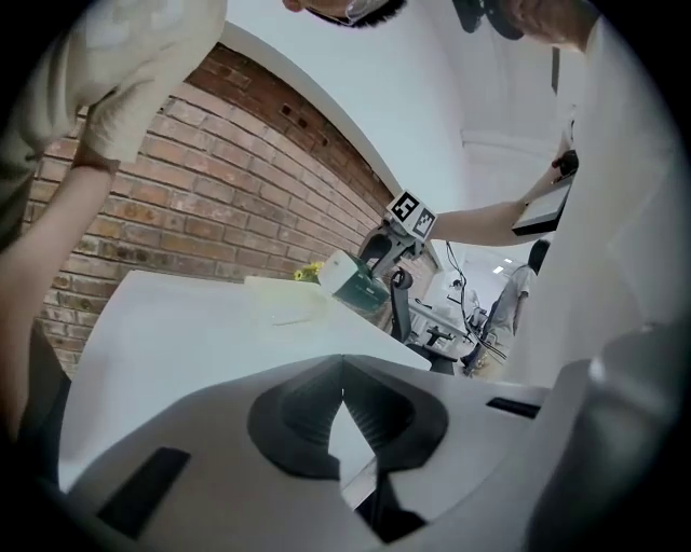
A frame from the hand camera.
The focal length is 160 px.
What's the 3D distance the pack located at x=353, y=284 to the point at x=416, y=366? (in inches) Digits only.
15.1
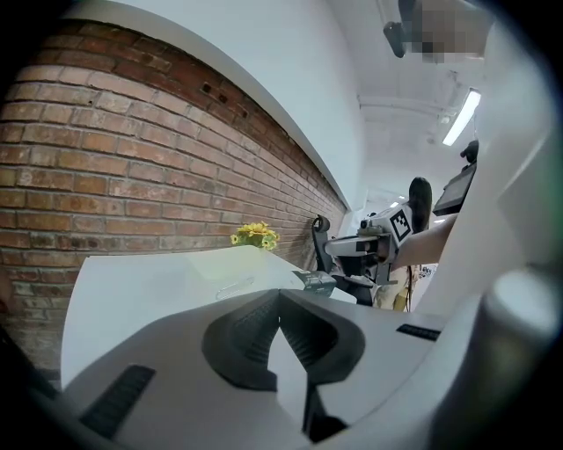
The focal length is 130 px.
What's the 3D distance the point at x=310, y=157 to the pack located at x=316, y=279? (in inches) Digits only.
33.0
